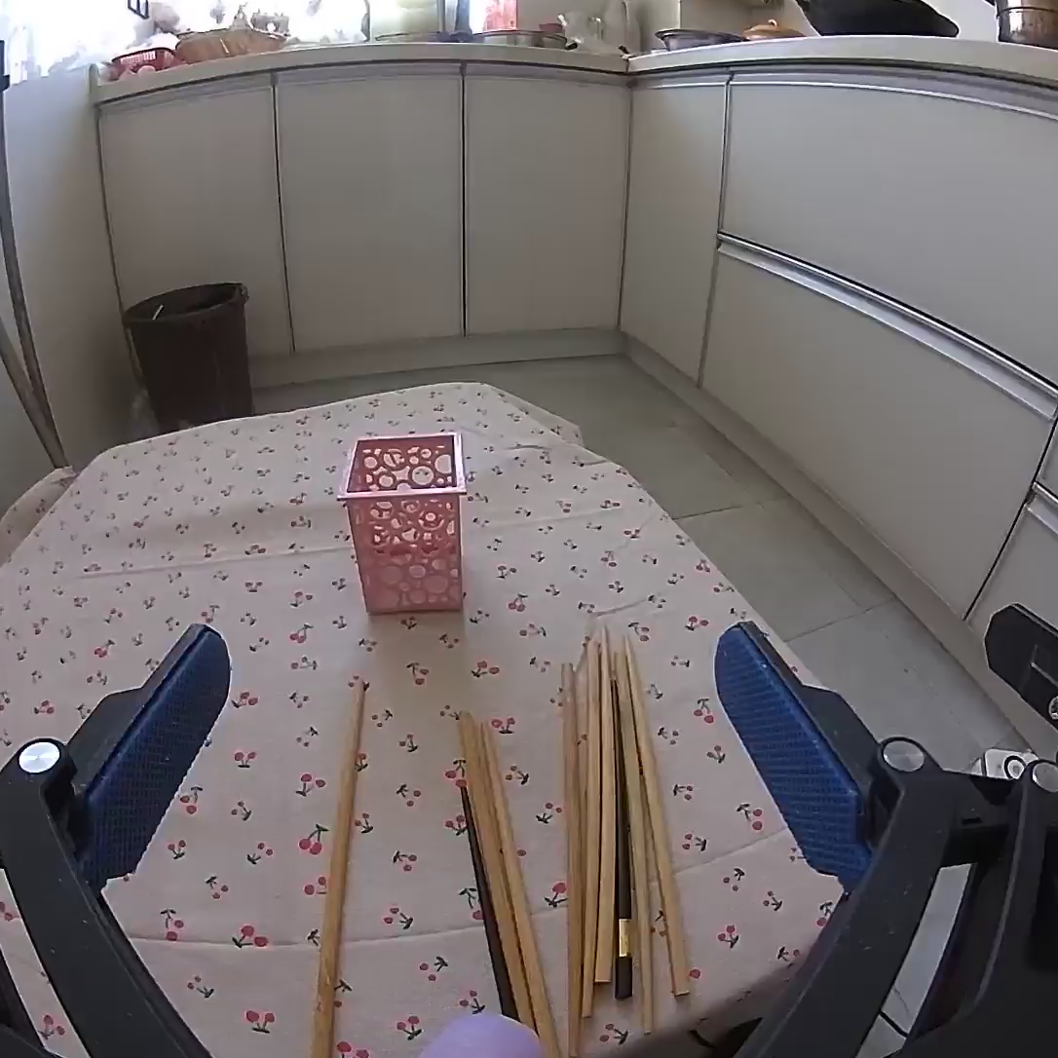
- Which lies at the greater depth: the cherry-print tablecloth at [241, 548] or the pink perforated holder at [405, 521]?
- The cherry-print tablecloth.
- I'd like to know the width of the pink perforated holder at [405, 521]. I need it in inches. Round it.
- 3 inches.
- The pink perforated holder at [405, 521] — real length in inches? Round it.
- 5 inches.
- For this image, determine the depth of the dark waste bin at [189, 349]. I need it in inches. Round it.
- 39 inches.
